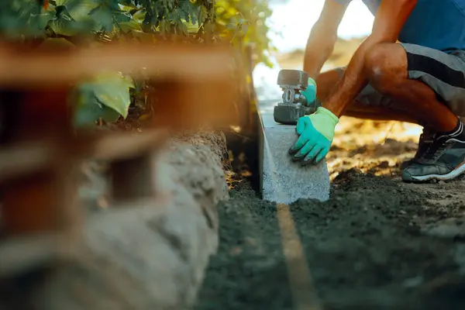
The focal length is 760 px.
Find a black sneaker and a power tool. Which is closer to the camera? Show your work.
Black sneaker: at (421, 147), depth: about 284.4 cm
Power tool: at (293, 98), depth: about 243.0 cm
Depths: 243.0 < 284.4
Closer: power tool
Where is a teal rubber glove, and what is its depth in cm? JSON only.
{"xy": [314, 136], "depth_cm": 227.4}
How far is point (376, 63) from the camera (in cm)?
251.4
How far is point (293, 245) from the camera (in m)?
1.929
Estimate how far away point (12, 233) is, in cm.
151.7
